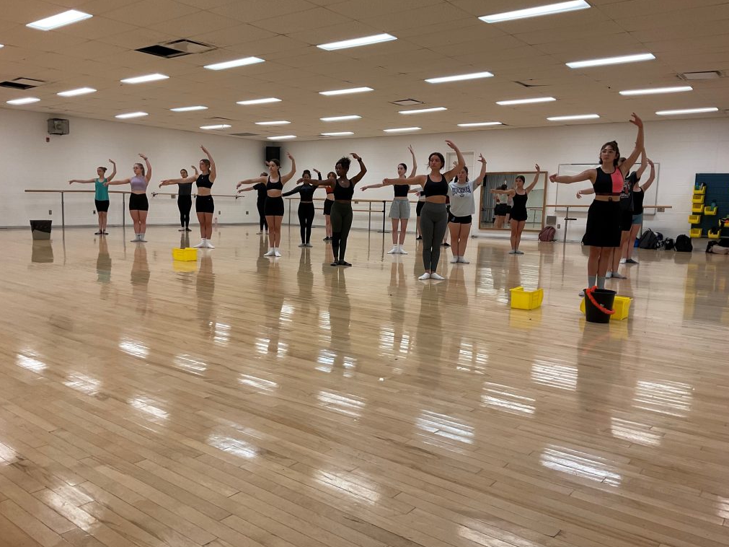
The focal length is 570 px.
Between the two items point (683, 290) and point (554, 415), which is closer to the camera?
point (554, 415)

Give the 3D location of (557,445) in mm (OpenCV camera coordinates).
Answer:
(767, 683, 2276)

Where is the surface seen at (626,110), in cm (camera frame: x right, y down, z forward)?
(581, -360, 1269)

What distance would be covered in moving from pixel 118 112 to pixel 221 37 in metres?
9.09

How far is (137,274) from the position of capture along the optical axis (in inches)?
271

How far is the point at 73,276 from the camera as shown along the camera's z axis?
21.8 ft

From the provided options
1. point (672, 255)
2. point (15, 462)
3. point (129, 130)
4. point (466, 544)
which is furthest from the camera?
point (129, 130)

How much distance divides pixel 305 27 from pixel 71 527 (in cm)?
666

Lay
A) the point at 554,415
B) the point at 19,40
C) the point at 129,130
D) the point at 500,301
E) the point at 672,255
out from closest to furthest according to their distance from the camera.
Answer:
the point at 554,415, the point at 500,301, the point at 19,40, the point at 672,255, the point at 129,130

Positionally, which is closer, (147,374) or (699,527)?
(699,527)

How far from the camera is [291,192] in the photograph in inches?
322

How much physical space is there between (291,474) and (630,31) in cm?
702

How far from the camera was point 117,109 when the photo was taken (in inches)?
578

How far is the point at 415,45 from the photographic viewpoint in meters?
7.82

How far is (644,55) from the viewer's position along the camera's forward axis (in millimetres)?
8064

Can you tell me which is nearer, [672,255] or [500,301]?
[500,301]

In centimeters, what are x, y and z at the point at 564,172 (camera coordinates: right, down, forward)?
(550, -279, 1581)

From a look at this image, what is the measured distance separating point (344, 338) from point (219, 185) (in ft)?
59.0

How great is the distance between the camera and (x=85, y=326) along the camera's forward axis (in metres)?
4.13

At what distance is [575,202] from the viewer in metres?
15.9

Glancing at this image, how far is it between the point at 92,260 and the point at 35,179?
964cm

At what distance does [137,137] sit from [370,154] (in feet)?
24.9

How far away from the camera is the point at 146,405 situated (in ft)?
8.55
